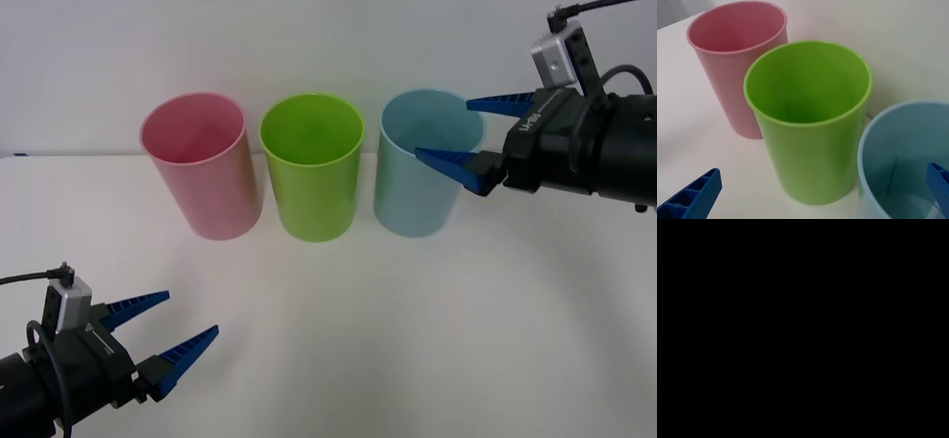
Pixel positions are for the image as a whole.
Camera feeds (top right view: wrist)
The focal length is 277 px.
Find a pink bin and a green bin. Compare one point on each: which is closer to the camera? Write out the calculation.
Pink bin: pixel (735, 56), depth: about 40.0 cm
Green bin: pixel (807, 129), depth: about 30.4 cm
Depths: 30.4 < 40.0
Closer: green bin
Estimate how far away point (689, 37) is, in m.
0.434
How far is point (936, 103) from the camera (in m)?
0.316
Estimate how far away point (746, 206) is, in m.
0.465
